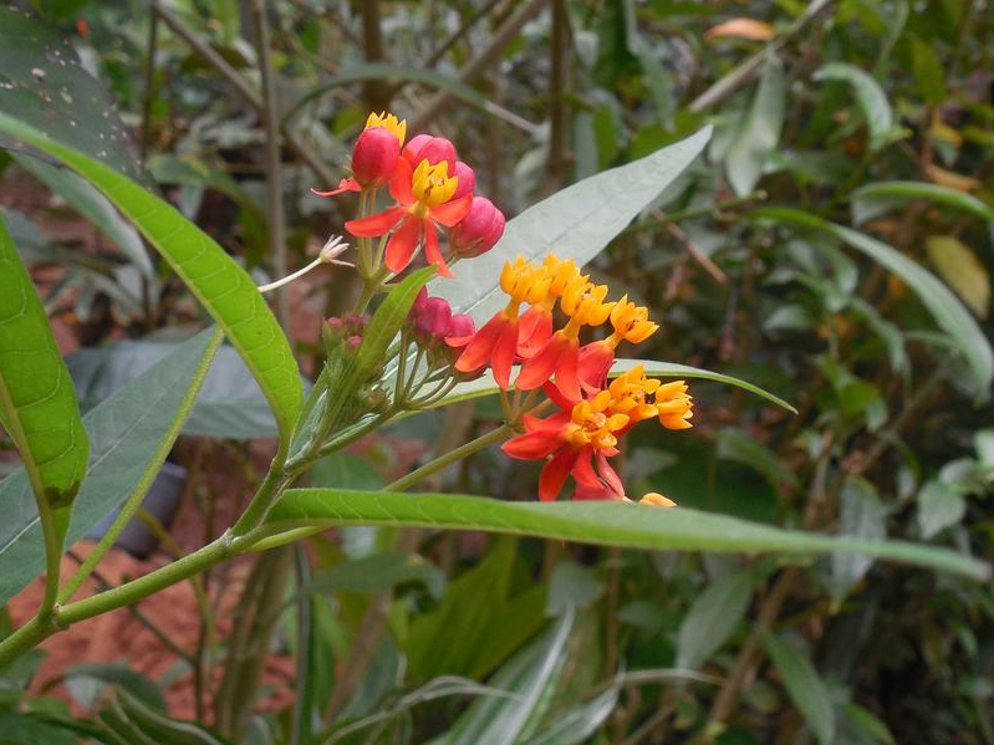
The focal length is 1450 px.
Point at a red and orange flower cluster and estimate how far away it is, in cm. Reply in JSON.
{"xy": [518, 322], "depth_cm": 20.9}
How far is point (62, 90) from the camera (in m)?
0.28
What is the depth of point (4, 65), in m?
0.27
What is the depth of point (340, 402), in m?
0.21
